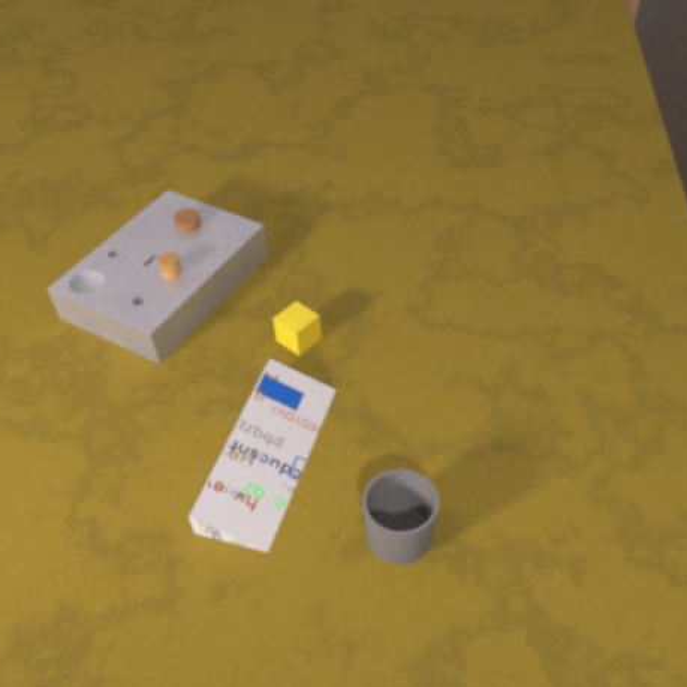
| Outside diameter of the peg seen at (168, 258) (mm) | 17 millimetres |
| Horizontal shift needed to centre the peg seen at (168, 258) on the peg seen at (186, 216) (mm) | 65 millimetres |
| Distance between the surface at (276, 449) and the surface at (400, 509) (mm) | 103 millimetres |
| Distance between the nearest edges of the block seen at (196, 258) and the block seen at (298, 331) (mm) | 70 millimetres |
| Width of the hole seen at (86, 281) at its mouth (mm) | 29 millimetres |
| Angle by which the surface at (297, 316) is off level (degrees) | 0° |
